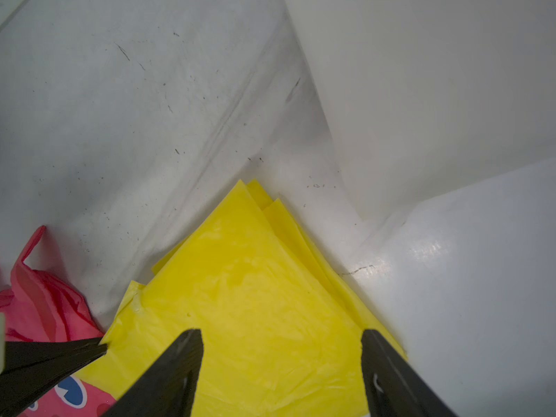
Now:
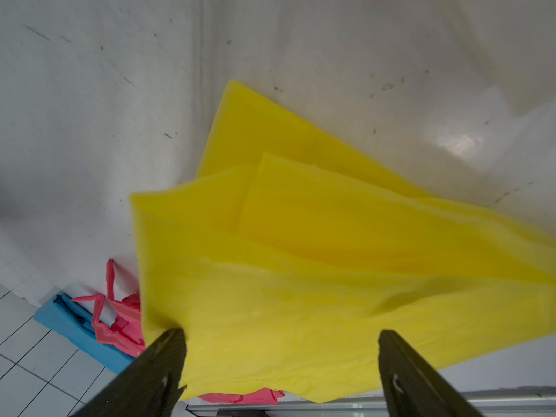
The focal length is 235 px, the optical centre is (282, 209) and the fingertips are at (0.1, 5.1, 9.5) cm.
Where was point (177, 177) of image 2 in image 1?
[166, 180]
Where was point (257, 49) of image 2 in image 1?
[258, 135]
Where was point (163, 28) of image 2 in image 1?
[211, 98]
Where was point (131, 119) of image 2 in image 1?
[155, 129]
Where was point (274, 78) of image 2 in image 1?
[261, 153]
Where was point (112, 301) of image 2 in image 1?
[22, 266]
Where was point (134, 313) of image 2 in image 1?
[38, 292]
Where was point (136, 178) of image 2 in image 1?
[130, 166]
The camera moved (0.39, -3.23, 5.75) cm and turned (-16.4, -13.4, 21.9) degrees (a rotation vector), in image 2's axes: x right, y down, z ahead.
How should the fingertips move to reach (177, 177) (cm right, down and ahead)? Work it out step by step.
Same point in image 1: (166, 180)
Lens distortion: small
Corrected for the turn = (166, 180) rotated by (16.4, 13.4, -21.9) degrees = (209, 150)
Parallax in x = 209 − 177 = 32 px
Pixels from centre = 209 − 282 = -73 px
Depth = (focal length × move right − pixels from centre × move ahead) ÷ parallax = (235 × 0.39 − (-73) × 5.75) ÷ 32 = (91.65 − (-419.75)) ÷ 32 = 511.4 ÷ 32 = 16.0 cm
Right of the camera ≈ -7.1 cm
Down from the camera ≈ -2.0 cm
From the fingertips = (right, down, depth) − fingertips = (-7.1, -2.0, 16.0) − (0.1, 5.1, 9.5) = (-7.2, -7.1, 6.5) cm
If I closed now, would that point be between the fingertips? no
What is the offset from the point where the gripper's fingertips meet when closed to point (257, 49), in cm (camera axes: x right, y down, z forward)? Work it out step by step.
Same point in image 1: (258, 135)
Lens distortion: small, but non-square pixels can throw off triangulation
Estimated depth ≈ 9.9 cm
Right of the camera ≈ -1.0 cm
Down from the camera ≈ -6.3 cm
From the fingertips = (right, down, depth) − fingertips = (-1.0, -6.3, 9.9) − (0.1, 5.1, 9.5) = (-1.1, -11.4, 0.4) cm
If I closed now, would that point be between the fingertips? no
